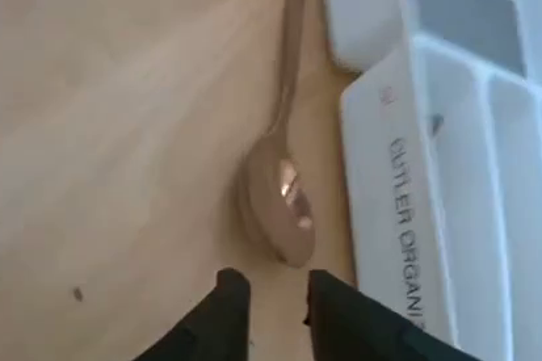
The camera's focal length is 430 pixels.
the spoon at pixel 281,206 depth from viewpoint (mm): 145
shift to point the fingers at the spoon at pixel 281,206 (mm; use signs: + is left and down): -5, -9
